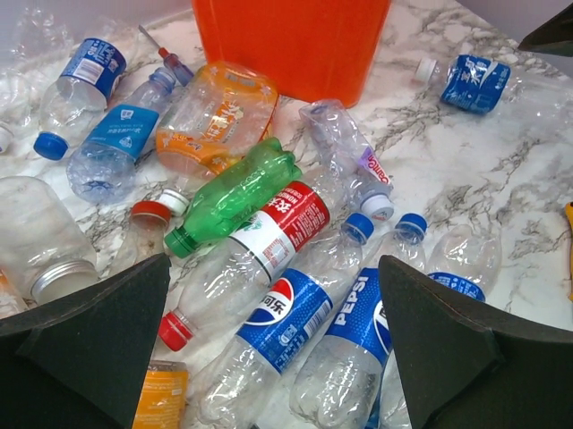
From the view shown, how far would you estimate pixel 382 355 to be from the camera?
28.7cm

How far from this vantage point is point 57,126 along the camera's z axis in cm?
40.5

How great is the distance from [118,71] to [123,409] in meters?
0.474

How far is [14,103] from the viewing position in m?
0.446

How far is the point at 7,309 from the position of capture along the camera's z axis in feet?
0.985

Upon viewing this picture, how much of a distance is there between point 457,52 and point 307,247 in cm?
45.0

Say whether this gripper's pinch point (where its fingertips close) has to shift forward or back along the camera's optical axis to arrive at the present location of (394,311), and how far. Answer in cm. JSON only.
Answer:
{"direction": "back", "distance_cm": 2.1}

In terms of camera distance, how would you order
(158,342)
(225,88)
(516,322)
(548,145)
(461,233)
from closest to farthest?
(516,322) → (158,342) → (461,233) → (225,88) → (548,145)

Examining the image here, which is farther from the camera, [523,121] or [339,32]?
[523,121]

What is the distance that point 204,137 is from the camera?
40.5cm

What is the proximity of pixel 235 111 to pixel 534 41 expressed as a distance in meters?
0.308

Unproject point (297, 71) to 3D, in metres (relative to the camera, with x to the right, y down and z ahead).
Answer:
(0.011, -0.192, 0.454)

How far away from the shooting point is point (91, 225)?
15.35 inches

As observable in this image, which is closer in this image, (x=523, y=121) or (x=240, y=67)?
(x=240, y=67)

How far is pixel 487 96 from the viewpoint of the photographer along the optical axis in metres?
0.459

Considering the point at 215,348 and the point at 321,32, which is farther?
the point at 321,32

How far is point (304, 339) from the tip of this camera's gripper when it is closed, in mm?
177

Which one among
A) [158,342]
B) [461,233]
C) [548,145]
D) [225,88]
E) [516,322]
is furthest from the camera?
[548,145]

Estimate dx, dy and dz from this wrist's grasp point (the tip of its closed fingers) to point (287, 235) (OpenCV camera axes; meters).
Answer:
(0.005, -0.003, 0.181)

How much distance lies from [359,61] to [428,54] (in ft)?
0.680

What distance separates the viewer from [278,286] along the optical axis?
0.311 metres

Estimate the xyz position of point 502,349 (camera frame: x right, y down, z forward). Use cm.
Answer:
(3.9, 2.4, 6.4)

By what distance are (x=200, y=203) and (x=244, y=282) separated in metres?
0.098

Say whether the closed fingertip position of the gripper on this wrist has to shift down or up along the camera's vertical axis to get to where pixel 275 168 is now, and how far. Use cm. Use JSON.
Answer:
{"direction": "up", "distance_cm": 7.2}

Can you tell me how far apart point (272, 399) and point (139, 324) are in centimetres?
23.8

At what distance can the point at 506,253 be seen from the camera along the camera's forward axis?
395 millimetres

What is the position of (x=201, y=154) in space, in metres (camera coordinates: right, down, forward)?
(-0.094, -0.070, 0.378)
